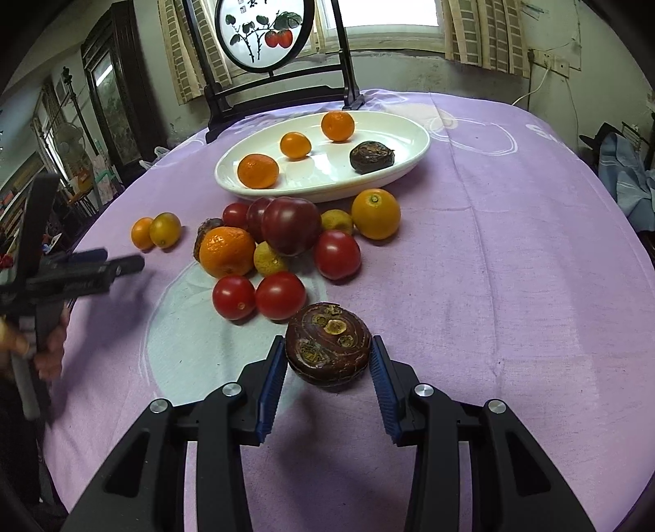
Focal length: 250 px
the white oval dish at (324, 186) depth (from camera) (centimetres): 18.4
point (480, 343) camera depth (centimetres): 12.3
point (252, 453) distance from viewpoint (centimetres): 10.7
